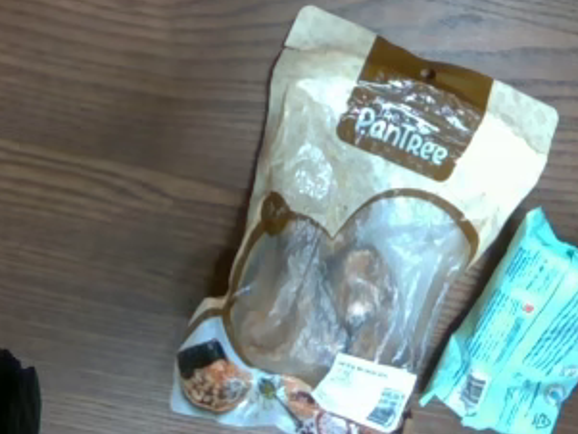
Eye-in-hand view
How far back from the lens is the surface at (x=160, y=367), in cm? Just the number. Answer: 36.9
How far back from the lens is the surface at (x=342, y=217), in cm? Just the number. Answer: 32.9
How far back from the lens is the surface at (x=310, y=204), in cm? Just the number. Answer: 32.2
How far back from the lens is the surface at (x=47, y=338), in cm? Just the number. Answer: 36.5
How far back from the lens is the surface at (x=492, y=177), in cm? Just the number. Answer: 33.7
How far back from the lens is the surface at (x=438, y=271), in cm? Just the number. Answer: 33.9
